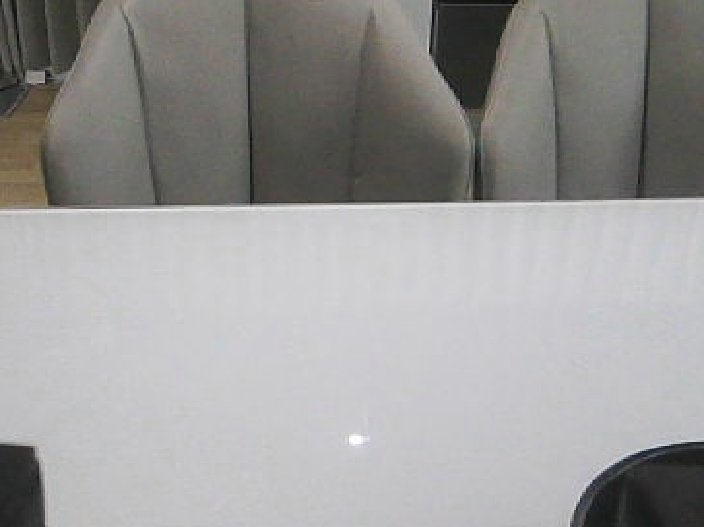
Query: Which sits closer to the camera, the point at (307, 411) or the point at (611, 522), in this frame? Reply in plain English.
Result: Comparing how far the point at (307, 411) and the point at (611, 522) are from the camera, the nearer is the point at (611, 522).
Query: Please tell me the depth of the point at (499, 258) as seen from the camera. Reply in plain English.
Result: Seen from the camera, the point at (499, 258) lies at a depth of 0.813 m.
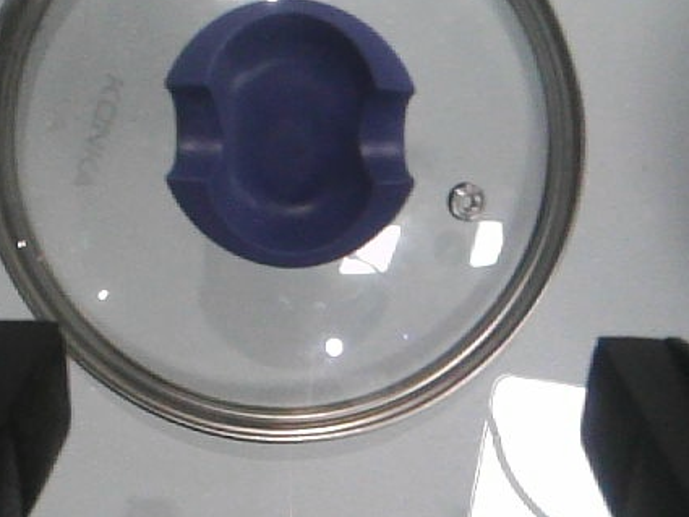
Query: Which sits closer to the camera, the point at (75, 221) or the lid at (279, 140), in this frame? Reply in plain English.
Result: Comparing how far the point at (75, 221) and the lid at (279, 140) are from the camera, the nearer is the lid at (279, 140).
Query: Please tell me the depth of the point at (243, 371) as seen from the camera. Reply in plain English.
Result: Seen from the camera, the point at (243, 371) lies at a depth of 0.241 m.
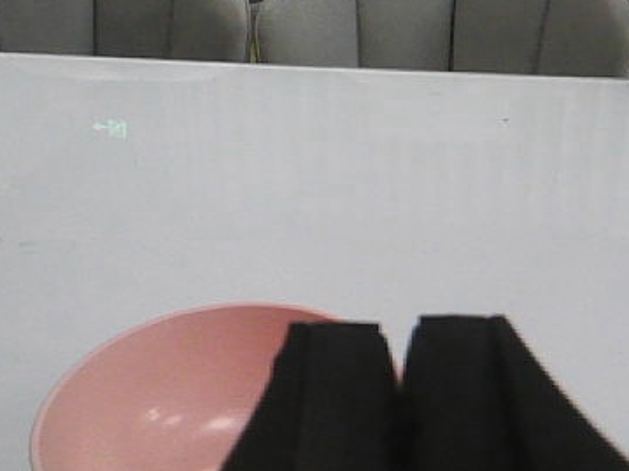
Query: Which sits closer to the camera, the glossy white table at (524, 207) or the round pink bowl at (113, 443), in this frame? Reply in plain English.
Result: Comparing how far the glossy white table at (524, 207) and the round pink bowl at (113, 443) are from the camera, the nearer is the round pink bowl.
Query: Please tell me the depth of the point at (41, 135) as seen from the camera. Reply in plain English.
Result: Seen from the camera, the point at (41, 135) lies at a depth of 0.737 m.
